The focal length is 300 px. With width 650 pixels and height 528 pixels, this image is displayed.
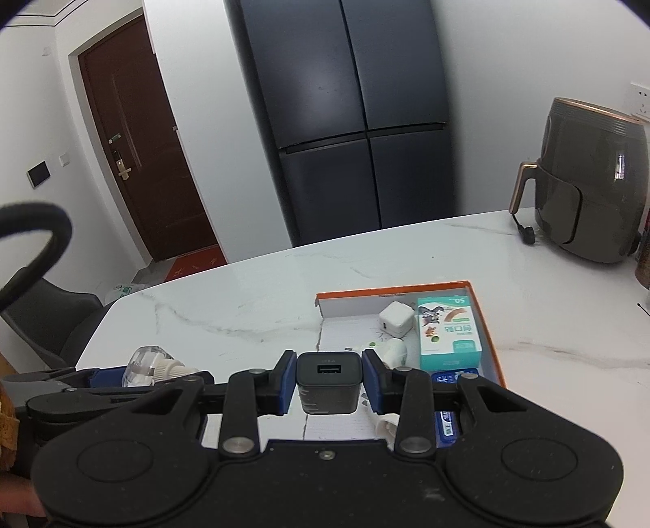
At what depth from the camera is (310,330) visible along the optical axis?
1.516 feet

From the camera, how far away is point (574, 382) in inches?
10.94

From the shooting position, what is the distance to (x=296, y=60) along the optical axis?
3.241ft

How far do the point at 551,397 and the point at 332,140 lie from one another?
1.25m

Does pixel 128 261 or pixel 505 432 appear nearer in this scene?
pixel 505 432

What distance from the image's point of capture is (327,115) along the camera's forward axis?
1.15 metres

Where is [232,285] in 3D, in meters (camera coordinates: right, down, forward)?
(-0.196, 0.000, 0.606)

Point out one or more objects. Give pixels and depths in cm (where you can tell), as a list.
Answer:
- black USB charger (328, 380): 12.0 cm
- blue packet (451, 378)

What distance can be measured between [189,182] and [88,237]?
2.922 ft

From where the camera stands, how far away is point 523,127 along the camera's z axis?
767mm

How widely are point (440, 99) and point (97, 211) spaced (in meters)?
2.40

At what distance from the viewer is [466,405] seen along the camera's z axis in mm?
74

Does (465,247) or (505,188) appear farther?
(505,188)

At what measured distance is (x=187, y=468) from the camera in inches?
1.80

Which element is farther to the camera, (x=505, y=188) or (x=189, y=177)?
(x=189, y=177)

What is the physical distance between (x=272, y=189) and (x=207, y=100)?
0.50 m

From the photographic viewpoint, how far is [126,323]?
22.88 inches

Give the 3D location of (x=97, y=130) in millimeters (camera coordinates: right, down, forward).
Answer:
(-1827, -1227, 1648)
